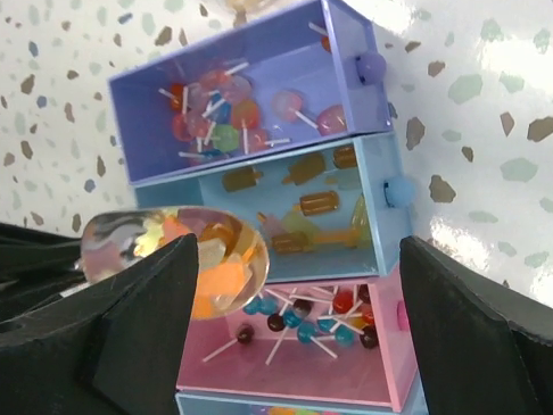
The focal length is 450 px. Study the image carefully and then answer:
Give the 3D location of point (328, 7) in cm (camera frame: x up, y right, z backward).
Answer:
(10.0, 2.6, -21.8)

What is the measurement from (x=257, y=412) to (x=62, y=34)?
382 millimetres

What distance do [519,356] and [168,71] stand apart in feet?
0.940

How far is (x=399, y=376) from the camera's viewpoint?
24.5 centimetres

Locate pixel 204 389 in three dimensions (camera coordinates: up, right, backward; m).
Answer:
(-0.124, -0.049, -0.313)

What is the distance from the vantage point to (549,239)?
0.839 feet

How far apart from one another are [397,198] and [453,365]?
0.548 ft

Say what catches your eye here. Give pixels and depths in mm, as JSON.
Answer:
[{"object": "scoop", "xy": [227, 280], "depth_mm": 208}]

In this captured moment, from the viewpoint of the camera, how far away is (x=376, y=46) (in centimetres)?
28.2

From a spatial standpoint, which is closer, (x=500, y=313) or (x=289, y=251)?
(x=500, y=313)

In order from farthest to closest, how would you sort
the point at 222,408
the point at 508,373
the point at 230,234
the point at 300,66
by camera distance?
the point at 222,408, the point at 300,66, the point at 230,234, the point at 508,373

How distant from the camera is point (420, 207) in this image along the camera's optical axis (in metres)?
0.289

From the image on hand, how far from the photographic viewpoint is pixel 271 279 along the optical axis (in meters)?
0.272

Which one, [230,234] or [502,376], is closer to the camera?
[502,376]

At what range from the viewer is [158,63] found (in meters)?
0.284

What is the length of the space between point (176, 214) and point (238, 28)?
0.114 m

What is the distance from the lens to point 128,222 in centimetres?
23.0

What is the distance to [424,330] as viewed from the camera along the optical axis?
11.7 centimetres
